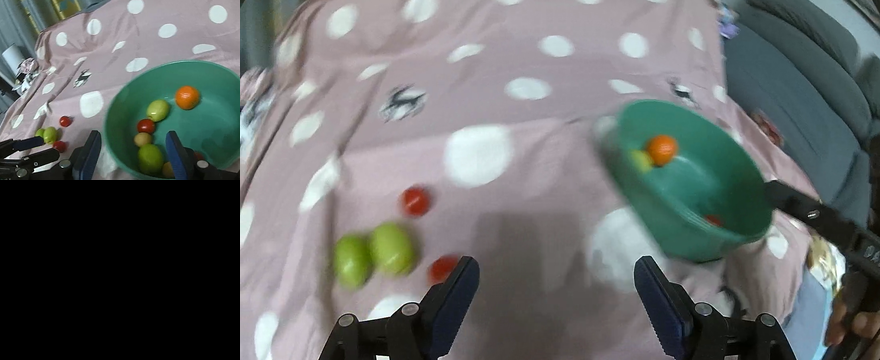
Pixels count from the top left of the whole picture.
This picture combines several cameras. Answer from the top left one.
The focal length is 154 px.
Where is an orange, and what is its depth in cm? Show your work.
Location: (187, 97)
Opposite edges: (187, 85), (187, 109)
Size in pixels = 109 - 85 = 24 px
Real size ≈ 4.3 cm
Distance = focal length * real size / size in pixels = 154 * 4.3 / 24 = 27.6 cm
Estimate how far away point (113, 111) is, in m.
0.237
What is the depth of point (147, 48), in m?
0.501
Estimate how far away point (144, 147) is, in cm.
21.2
